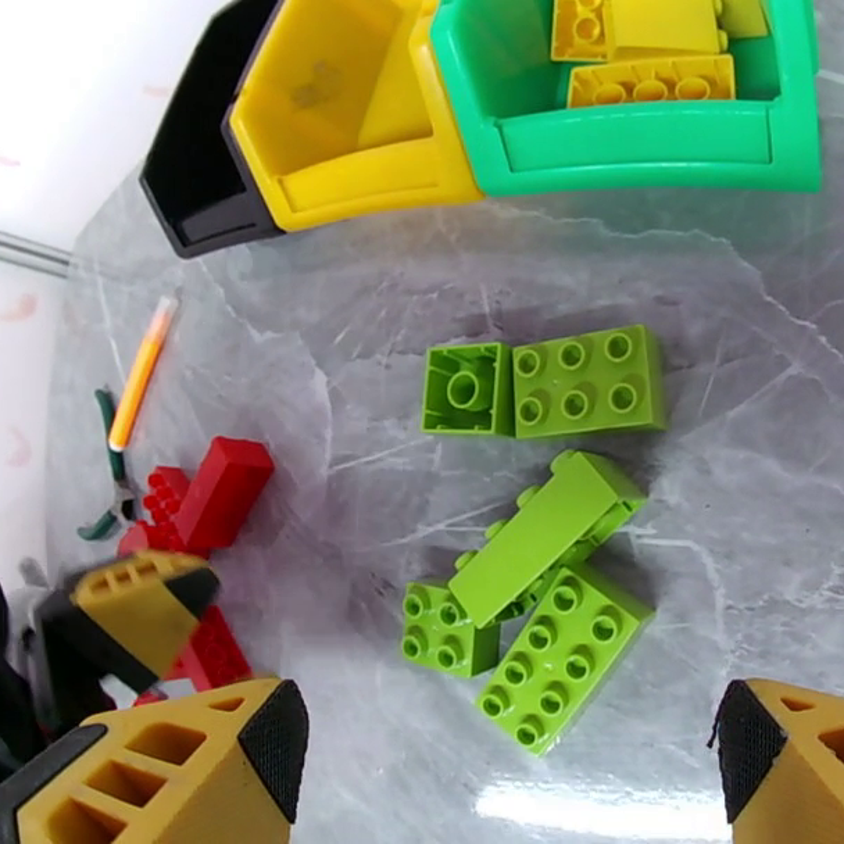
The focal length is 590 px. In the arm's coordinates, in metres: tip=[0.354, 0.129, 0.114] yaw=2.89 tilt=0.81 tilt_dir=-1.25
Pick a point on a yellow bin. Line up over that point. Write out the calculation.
Yellow bin: pixel (343, 127)
Going straight down, the gripper lands at: (674, 620)
Offset right in the image ~ -0.148 m
Offset up in the image ~ 0.237 m
Image right, in the arm's axes = (cos(yaw), sin(yaw)) = (cos(2.89), sin(2.89)) = (-0.969, 0.249)
Image up, in the arm's axes = (-sin(yaw), cos(yaw)) = (-0.249, -0.969)
Move = offset right * image right + offset up * image up = -0.148 * (-0.969, 0.249) + 0.237 * (-0.249, -0.969) = (0.084, -0.267) m
Target = tip + move = (0.354, 0.129) + (0.084, -0.267) = (0.438, -0.138) m
Length of the move = sqrt(0.084**2 + (-0.267)**2) = 0.280 m
Already lined up (within 0.02 m)? 0.280 >= 0.02, so no
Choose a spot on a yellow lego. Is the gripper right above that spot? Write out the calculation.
Yellow lego: pixel (678, 77)
Going straight down, the gripper lands at: (674, 620)
Offset right in the image ~ 0.025 m
Offset up in the image ~ 0.188 m
Image right, in the arm's axes = (cos(yaw), sin(yaw)) = (cos(2.89), sin(2.89)) = (-0.969, 0.249)
Image up, in the arm's axes = (-sin(yaw), cos(yaw)) = (-0.249, -0.969)
Move = offset right * image right + offset up * image up = 0.025 * (-0.969, 0.249) + 0.188 * (-0.249, -0.969) = (-0.071, -0.176) m
Target = tip + move = (0.354, 0.129) + (-0.071, -0.176) = (0.283, -0.047) m
Length of the move = sqrt((-0.071)**2 + (-0.176)**2) = 0.190 m
Lined up (within 0.02 m)? 0.190 >= 0.02, so no
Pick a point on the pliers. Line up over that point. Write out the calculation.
Pliers: pixel (122, 511)
Going straight down, the gripper lands at: (674, 620)
Offset right in the image ~ -0.399 m
Offset up in the image ~ 0.035 m
Image right, in the arm's axes = (cos(yaw), sin(yaw)) = (cos(2.89), sin(2.89)) = (-0.969, 0.249)
Image up, in the arm's axes = (-sin(yaw), cos(yaw)) = (-0.249, -0.969)
Move = offset right * image right + offset up * image up = -0.399 * (-0.969, 0.249) + 0.035 * (-0.249, -0.969) = (0.378, -0.133) m
Target = tip + move = (0.354, 0.129) + (0.378, -0.133) = (0.732, -0.004) m
Length of the move = sqrt(0.378**2 + (-0.133)**2) = 0.401 m
Already lined up (within 0.02 m)? 0.401 >= 0.02, so no
